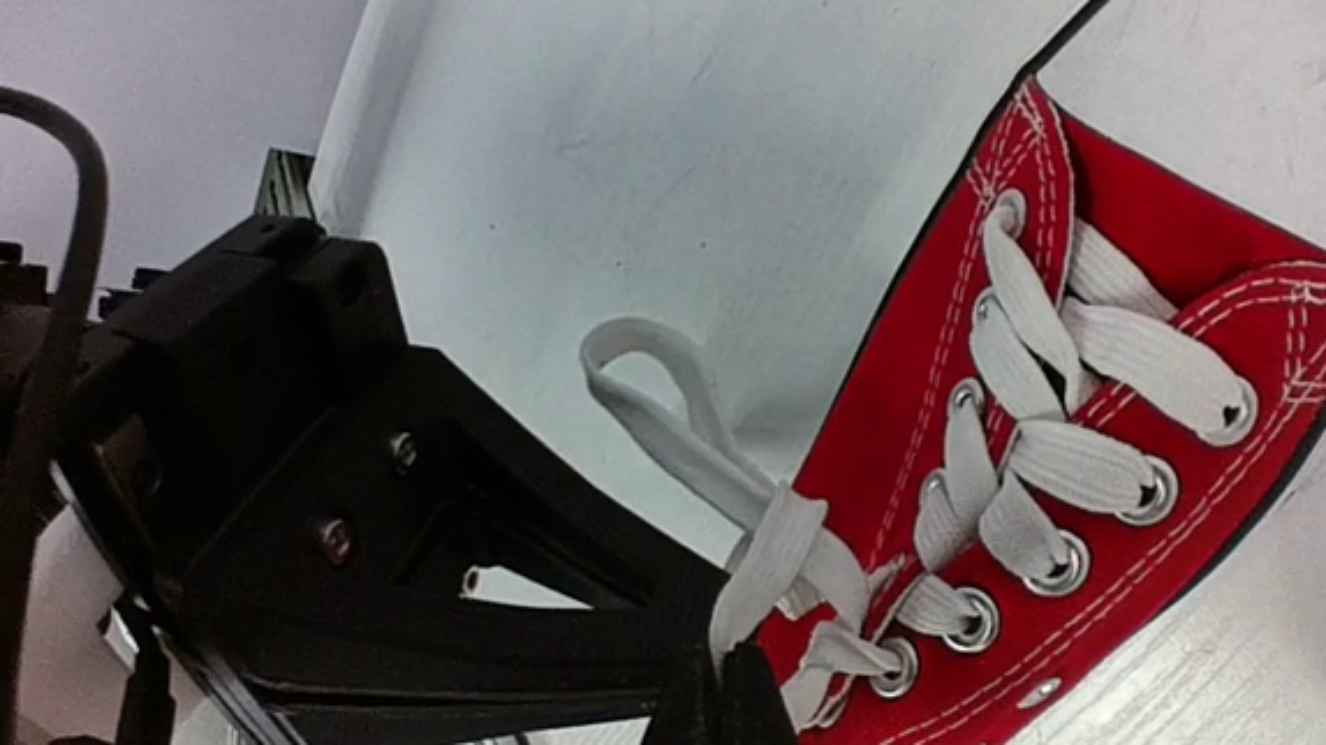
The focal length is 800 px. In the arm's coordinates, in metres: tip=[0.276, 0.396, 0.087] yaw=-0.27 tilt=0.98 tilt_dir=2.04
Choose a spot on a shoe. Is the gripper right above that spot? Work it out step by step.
Shoe: at (1148, 308)
Spot straight below the gripper: (741, 669)
Error right in the image ≈ 0.041 m
Error up in the image ≈ 0.047 m
Image right, in the arm's axes = (cos(yaw), sin(yaw)) = (cos(-0.27), sin(-0.27)) = (0.964, -0.267)
Image up, in the arm's axes = (-sin(yaw), cos(yaw)) = (0.267, 0.964)
Move = error right × image right + error up × image up = 0.041 × (0.964, -0.267) + 0.047 × (0.267, 0.964) = (0.052, 0.034) m
New position = tip + move = (0.276, 0.396) + (0.052, 0.034) = (0.328, 0.430) m
Distance to move = √(0.052² + 0.034²) = 0.062 m
Lined up (within 0.02 m)? 0.062 ≥ 0.02, so no
